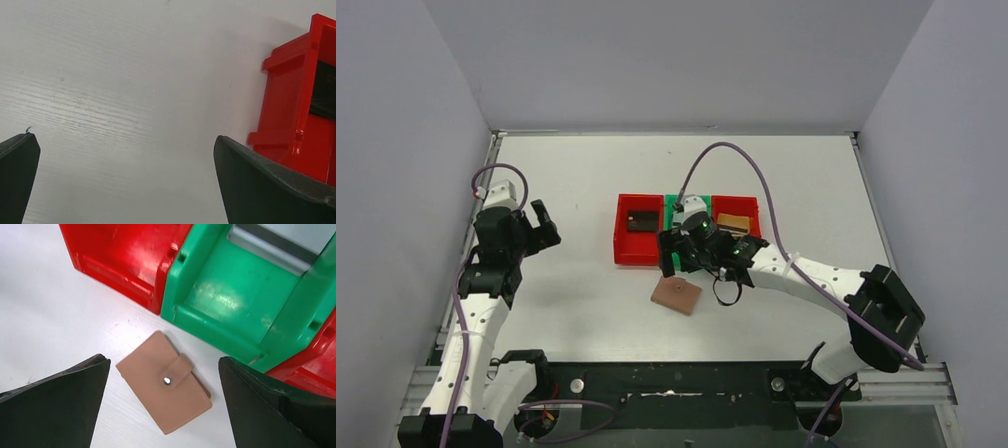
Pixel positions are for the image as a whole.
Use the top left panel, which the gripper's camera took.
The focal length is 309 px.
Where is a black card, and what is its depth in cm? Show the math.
Location: (329, 91)
Opposite edges: (326, 118), (335, 67)
Size in pixels = sqrt((335 - 326)^2 + (118 - 67)^2) = 52 px
Real size: about 6.2 cm
Depth = focal length * real size / size in pixels = 309 * 6.2 / 52 = 36.8 cm
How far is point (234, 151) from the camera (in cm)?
12.0
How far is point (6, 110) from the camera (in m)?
0.30
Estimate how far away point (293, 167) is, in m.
0.28
